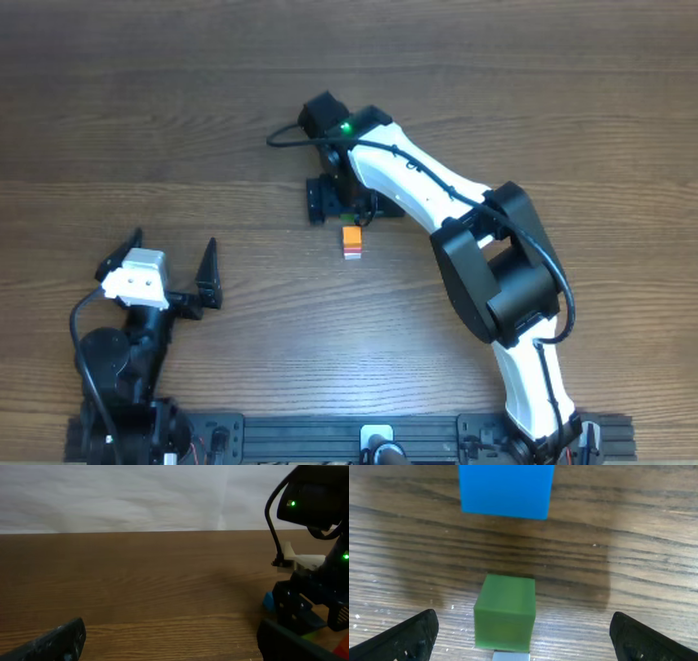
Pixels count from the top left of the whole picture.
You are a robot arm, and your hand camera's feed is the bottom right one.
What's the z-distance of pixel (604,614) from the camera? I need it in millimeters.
106 millimeters.

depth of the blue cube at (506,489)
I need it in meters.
I'd estimate 0.050 meters.

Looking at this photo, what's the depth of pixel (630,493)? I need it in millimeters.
Depth: 76 millimeters.

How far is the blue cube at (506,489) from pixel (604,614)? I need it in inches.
3.6 inches

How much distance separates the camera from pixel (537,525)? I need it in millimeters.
Somewhere near 82 millimeters.

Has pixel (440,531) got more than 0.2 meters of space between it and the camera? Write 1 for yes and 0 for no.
0

